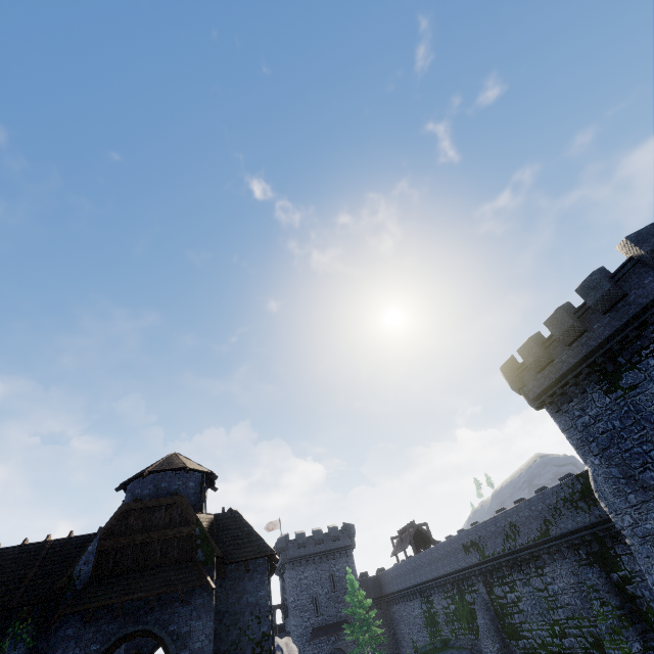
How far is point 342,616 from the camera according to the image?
43250mm

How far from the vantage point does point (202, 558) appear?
16359 mm

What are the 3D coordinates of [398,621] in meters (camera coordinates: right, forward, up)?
(9.60, 44.22, -39.87)

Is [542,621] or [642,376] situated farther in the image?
[542,621]

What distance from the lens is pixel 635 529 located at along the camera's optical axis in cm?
1523

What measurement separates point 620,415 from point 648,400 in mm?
1498

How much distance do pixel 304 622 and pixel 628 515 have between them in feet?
141

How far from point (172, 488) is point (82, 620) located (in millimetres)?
7392

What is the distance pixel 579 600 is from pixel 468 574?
11503 mm

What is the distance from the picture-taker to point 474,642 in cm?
3044

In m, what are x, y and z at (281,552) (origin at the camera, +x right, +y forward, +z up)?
(-6.47, 46.53, -32.06)

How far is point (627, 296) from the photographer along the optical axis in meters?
15.6

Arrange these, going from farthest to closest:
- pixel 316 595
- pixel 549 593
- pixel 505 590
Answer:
pixel 316 595
pixel 505 590
pixel 549 593

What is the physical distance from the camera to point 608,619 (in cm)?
1853

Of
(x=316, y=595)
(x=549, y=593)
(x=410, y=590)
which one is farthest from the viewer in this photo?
(x=316, y=595)

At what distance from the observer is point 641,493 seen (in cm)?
1544

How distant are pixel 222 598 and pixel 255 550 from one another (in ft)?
8.71

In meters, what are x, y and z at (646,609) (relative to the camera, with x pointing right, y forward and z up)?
(17.49, 17.91, -15.47)

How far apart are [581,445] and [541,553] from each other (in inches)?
460

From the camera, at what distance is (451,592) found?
33.6 m

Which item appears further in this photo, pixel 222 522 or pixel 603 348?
pixel 222 522

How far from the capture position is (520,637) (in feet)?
84.1
